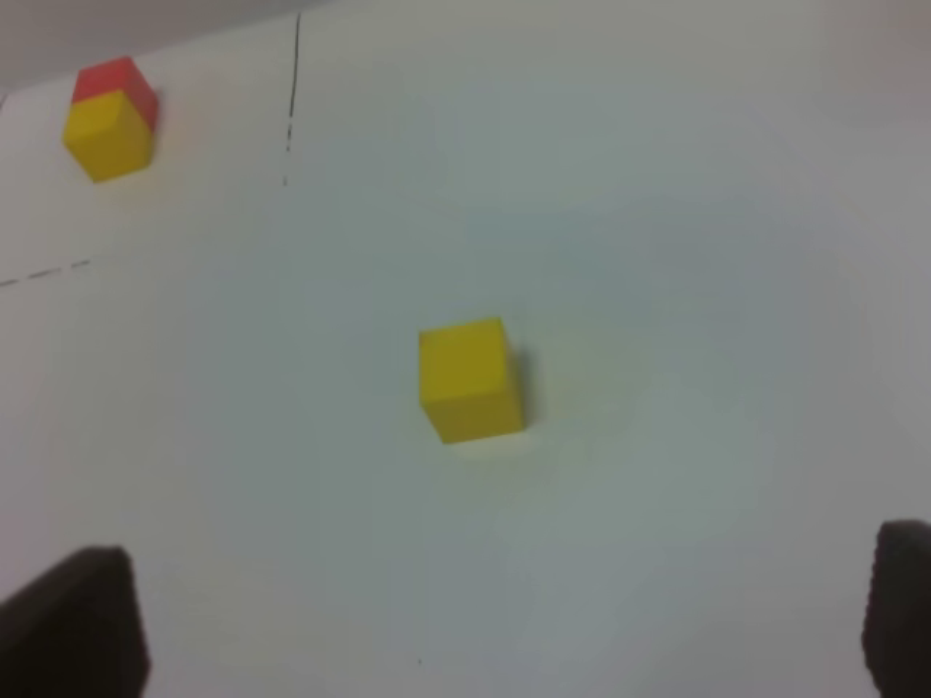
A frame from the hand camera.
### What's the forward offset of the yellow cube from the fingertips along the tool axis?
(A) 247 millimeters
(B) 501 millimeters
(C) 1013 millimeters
A

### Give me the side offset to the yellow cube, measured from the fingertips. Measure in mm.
left by 1 millimeter

